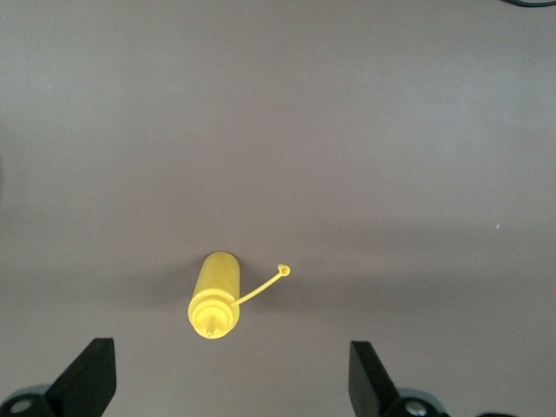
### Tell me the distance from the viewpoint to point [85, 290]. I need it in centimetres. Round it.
50 cm

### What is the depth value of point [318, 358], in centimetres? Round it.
54 cm

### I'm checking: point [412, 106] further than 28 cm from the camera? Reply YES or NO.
YES

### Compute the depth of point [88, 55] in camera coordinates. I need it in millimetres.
451 mm

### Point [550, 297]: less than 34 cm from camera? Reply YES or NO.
NO

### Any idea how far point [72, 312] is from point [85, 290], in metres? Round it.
0.03 m

